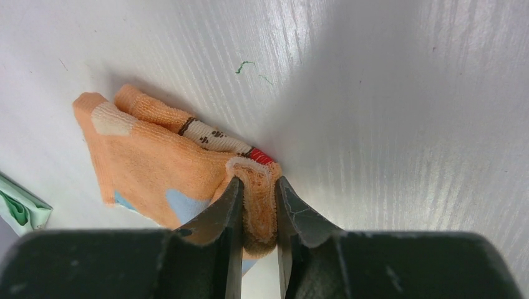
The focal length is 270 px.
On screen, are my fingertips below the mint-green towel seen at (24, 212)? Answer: no
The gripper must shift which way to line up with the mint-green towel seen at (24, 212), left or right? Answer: left
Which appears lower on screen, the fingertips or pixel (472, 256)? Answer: pixel (472, 256)
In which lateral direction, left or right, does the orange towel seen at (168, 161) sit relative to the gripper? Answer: left
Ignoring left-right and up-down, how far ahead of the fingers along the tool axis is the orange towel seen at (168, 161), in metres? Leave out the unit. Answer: 0.009
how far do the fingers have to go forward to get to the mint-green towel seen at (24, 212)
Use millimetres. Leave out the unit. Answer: 81
